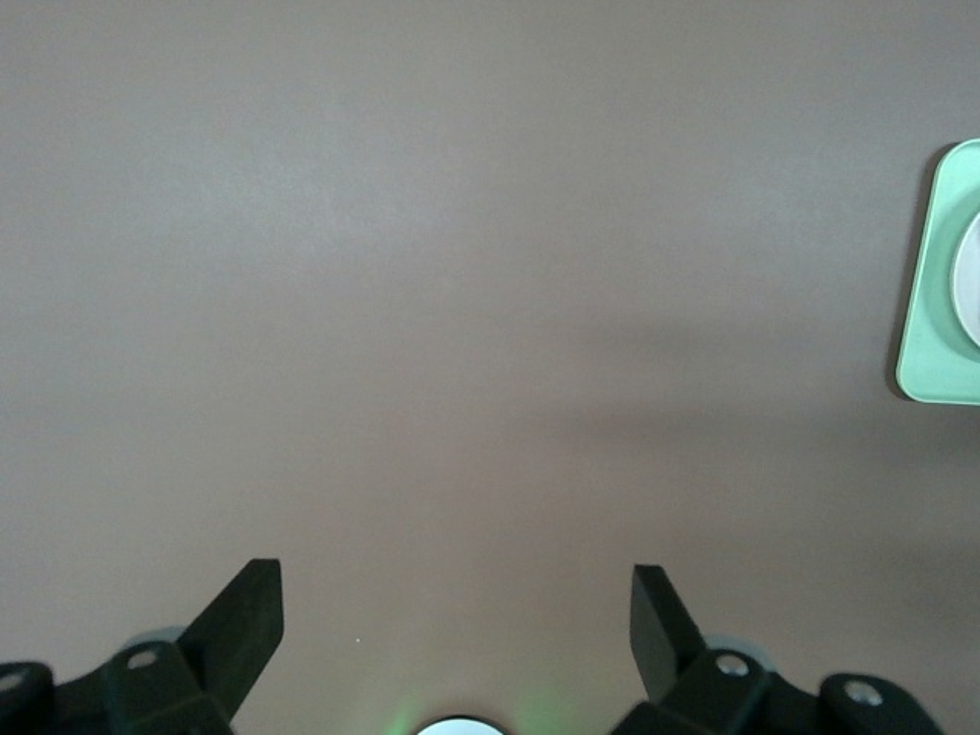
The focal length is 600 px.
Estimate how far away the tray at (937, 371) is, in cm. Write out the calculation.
True size ~ 24.4 cm
Opposite edges: (937, 166), (937, 401)
Apparent size = 401 - 166 = 235 px
Distance from the camera = focal length * true size / apparent size = 600 * 24.4 / 235 = 62.3 cm
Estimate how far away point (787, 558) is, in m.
0.672
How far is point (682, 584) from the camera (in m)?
0.678
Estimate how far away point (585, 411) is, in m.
0.640
